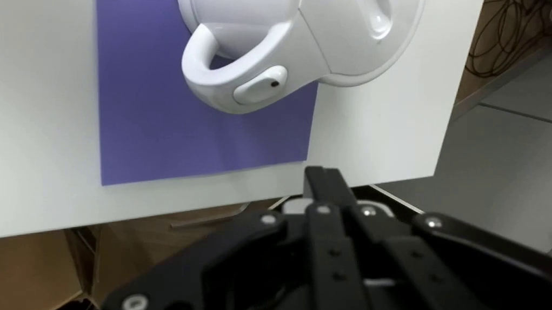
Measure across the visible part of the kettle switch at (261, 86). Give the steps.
True size ≈ 3.8 cm
Edges: (235, 101), (287, 73)
Size in the image = √((287 - 235)² + (101 - 73)²) = 59 px
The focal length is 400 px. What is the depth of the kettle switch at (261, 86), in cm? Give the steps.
Depth = focal length · true size / size in the image = 400 · 3.8 / 59 = 25.8 cm
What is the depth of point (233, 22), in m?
0.305
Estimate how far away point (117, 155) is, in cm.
39.5
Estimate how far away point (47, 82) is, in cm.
34.2
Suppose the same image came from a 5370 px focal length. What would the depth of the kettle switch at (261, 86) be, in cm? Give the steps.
Depth = focal length · true size / size in the image = 5370 · 3.8 / 59 = 345.9 cm
